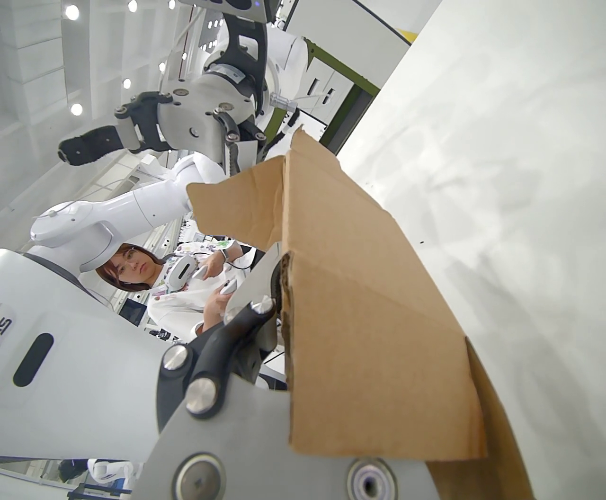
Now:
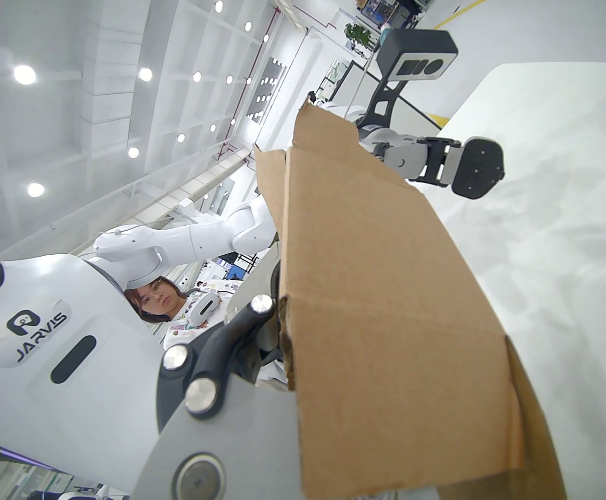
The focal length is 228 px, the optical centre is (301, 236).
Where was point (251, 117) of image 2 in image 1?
[204, 48]
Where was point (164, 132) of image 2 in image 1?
[106, 80]
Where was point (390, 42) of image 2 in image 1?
out of view
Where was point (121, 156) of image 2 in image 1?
[64, 115]
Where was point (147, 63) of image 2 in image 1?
[71, 0]
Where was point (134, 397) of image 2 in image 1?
[110, 381]
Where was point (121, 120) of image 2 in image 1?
[55, 73]
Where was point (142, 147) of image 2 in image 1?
[85, 101]
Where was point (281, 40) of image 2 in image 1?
out of view
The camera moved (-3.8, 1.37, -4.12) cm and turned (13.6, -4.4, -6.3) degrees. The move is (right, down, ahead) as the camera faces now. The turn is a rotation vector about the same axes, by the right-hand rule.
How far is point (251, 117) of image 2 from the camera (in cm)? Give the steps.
Same point in image 1: (204, 48)
Lens distortion: too large to triangulate
Depth by eye ≈ 590.0 cm
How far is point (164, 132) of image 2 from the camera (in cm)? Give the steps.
Same point in image 1: (106, 80)
Lens distortion: too large to triangulate
Depth by eye ≈ 474.0 cm
